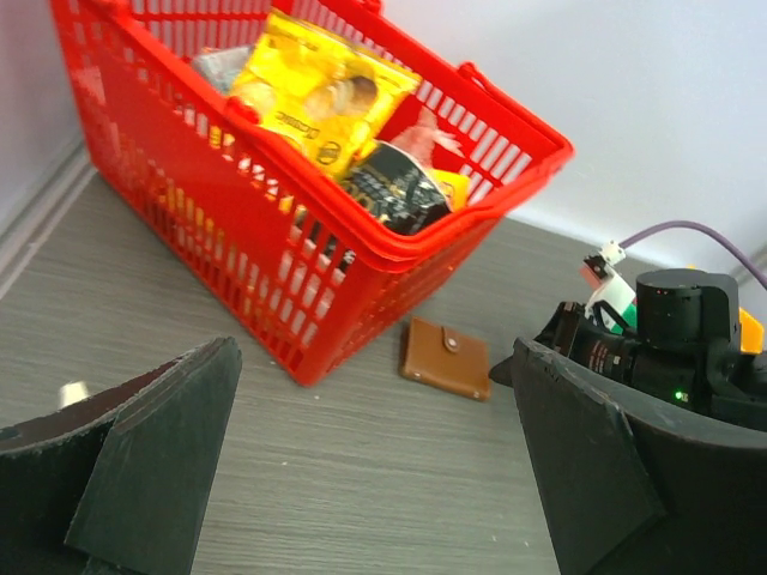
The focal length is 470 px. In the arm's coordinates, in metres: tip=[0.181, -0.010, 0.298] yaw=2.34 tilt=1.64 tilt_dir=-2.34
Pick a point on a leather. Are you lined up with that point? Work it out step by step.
Leather: at (448, 359)
Going straight down, the gripper lands at: (243, 569)
Error right in the picture ≈ 0.180 m
Error up in the picture ≈ 0.217 m
Picture right, in the arm's axes = (cos(yaw), sin(yaw)) = (cos(2.34), sin(2.34)) = (-0.696, 0.718)
Picture up, in the arm's axes = (-sin(yaw), cos(yaw)) = (-0.718, -0.696)
Move = error right × picture right + error up × picture up = 0.180 × (-0.696, 0.718) + 0.217 × (-0.718, -0.696) = (-0.281, -0.022) m
Goal = tip + move = (0.181, -0.010) + (-0.281, -0.022) = (-0.100, -0.032) m
Length of the move = √((-0.281)² + (-0.022)²) = 0.282 m
Lined up (within 0.02 m)? 0.282 ≥ 0.02, so no
